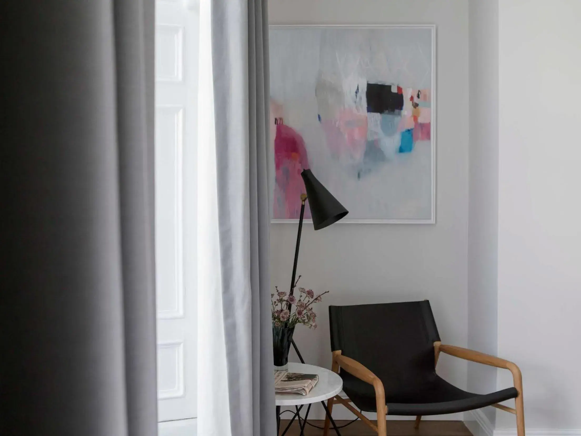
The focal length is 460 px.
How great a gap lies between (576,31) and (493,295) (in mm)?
1445

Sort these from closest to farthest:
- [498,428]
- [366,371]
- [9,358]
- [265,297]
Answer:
[9,358], [265,297], [366,371], [498,428]

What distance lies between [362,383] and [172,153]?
1.47 meters

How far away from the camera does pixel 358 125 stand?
275 centimetres

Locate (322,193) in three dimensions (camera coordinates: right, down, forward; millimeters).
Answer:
(150, -111, 2113)

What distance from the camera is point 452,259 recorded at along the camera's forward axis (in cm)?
279

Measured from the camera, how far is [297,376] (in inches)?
79.7

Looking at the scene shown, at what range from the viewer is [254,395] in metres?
1.42

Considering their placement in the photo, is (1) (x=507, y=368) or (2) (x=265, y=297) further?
(1) (x=507, y=368)

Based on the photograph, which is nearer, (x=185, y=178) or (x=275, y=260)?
(x=185, y=178)

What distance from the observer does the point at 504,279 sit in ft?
7.80

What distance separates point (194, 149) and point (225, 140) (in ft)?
3.29

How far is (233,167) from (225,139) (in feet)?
0.28

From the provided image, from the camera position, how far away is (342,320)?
7.97ft

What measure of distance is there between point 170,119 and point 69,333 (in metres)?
2.08

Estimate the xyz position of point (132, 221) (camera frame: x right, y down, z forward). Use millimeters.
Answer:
(-138, 3, 399)

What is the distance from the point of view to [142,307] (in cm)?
41

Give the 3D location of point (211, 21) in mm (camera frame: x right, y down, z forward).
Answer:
(-228, -569, 1324)

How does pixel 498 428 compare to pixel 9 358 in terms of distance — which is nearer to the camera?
pixel 9 358

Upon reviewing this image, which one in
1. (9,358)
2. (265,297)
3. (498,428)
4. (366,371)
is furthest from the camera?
(498,428)

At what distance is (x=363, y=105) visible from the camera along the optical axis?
2750mm

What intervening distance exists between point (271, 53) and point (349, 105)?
0.57 m

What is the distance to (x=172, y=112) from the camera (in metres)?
2.23
